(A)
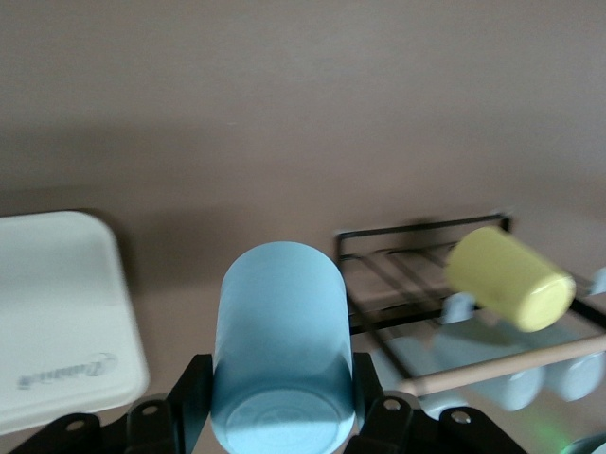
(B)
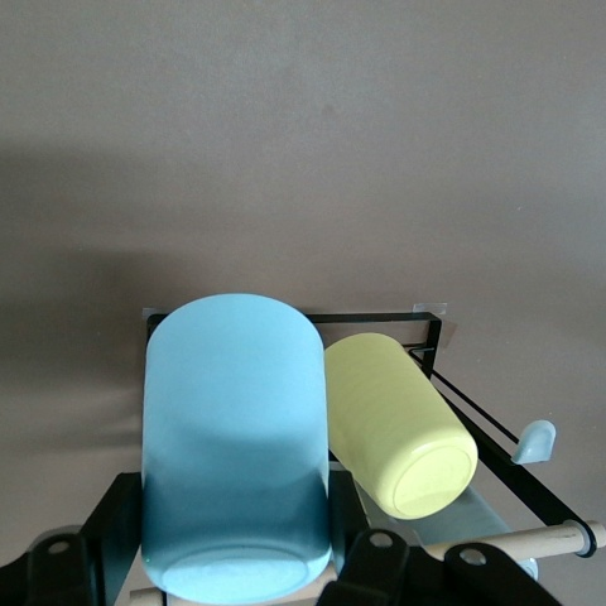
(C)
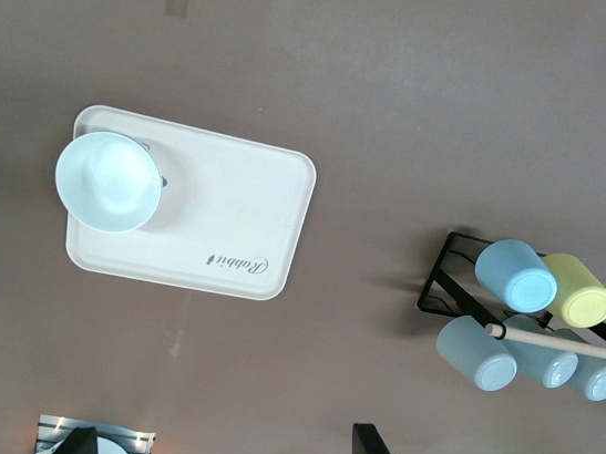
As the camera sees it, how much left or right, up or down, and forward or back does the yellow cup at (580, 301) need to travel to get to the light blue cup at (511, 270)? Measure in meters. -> Left 0.088 meters, up 0.037 meters, back 0.011 meters
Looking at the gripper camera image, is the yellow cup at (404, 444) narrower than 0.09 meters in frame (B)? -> Yes
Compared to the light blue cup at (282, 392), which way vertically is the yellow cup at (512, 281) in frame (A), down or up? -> Up
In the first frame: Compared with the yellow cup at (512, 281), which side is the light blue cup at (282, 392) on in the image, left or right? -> Left
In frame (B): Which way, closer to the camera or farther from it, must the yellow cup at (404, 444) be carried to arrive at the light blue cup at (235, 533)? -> Closer
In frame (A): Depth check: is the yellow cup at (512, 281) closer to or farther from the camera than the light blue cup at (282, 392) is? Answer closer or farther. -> Farther
